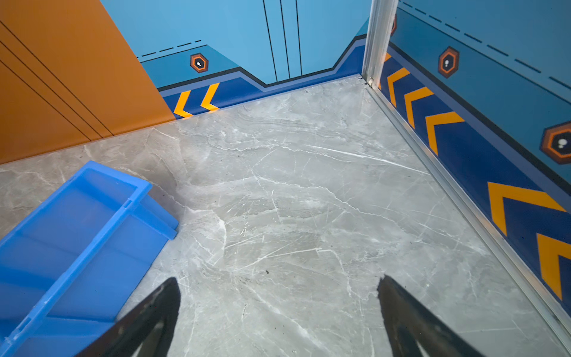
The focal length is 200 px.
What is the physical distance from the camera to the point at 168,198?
41.0 centimetres

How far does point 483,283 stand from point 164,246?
462 mm

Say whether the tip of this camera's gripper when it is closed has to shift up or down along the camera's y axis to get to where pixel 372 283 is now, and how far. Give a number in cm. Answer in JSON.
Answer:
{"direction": "down", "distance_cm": 8.8}

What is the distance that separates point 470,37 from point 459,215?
252 mm

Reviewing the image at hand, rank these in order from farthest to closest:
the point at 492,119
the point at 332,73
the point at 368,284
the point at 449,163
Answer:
the point at 332,73, the point at 449,163, the point at 492,119, the point at 368,284

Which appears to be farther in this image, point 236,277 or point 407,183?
point 407,183

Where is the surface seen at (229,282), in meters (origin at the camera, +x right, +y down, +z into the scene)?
(-0.074, 0.153, 0.297)

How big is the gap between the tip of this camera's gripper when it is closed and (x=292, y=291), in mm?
210

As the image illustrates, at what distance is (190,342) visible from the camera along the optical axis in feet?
0.861

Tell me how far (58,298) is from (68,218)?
16.1cm

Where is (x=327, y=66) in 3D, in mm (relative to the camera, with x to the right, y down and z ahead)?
(135, -278, 563)

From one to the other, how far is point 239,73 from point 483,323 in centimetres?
61.7

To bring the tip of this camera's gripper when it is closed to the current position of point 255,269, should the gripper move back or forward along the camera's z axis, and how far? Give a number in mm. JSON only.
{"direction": "forward", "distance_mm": 207}

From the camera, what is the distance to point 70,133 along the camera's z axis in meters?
0.593

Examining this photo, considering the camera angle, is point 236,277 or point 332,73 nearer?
point 236,277

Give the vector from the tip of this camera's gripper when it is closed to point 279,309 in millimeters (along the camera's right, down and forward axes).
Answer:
(1, 121, 172)

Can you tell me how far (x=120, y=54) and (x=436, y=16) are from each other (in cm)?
66.0

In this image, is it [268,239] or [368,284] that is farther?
[268,239]

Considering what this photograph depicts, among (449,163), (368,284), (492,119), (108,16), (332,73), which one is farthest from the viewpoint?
(332,73)

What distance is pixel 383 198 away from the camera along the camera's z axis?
33.1cm

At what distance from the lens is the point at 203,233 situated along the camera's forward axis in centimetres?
35.1

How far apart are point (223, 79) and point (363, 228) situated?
1.594 ft

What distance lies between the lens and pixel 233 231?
0.343 meters

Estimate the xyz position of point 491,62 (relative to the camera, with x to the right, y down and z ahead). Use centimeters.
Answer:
(29.9, -14.5, 28.1)

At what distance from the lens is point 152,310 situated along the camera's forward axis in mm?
76

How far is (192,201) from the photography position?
39.4 centimetres

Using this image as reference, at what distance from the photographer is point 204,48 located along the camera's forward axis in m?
0.485
